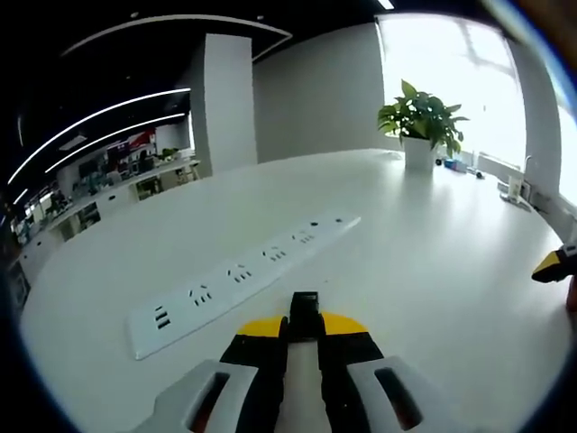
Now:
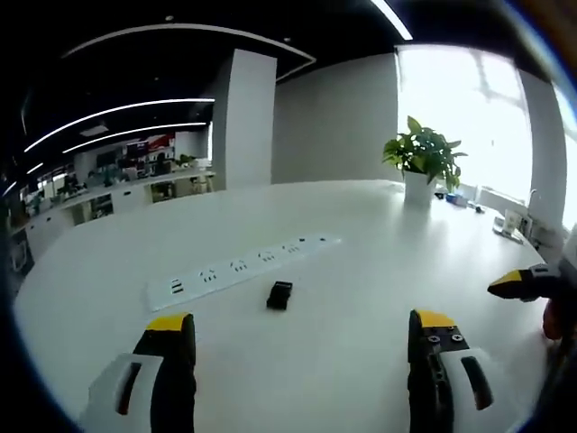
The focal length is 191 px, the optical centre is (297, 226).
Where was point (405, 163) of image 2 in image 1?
[402, 129]
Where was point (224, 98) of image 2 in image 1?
[200, 86]
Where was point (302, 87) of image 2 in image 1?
[280, 64]
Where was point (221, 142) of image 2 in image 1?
[202, 130]
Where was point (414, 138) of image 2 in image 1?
[410, 103]
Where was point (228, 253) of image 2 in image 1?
[223, 256]
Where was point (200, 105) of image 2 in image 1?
[176, 96]
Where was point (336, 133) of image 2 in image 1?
[320, 106]
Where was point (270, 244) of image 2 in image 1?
[273, 235]
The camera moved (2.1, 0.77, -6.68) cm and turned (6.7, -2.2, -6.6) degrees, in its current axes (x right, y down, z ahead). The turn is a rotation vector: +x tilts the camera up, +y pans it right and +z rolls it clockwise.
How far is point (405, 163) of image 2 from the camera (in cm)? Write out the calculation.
Match in image 1: (402, 129)
Lens distortion: too large to triangulate
Depth: about 68.6 cm
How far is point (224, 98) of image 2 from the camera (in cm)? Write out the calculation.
Match in image 1: (200, 86)
Lens distortion: too large to triangulate
Depth: about 188.9 cm
